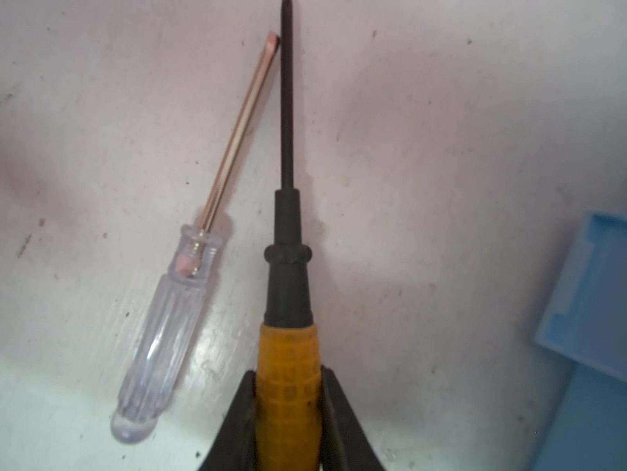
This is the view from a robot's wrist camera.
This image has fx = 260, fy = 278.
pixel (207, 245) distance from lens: 9.8 cm
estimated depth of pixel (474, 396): 11.0 cm
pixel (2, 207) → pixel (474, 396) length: 19.7 cm
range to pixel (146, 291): 9.6 cm
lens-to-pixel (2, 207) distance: 8.9 cm
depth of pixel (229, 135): 9.8 cm
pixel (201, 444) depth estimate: 10.0 cm
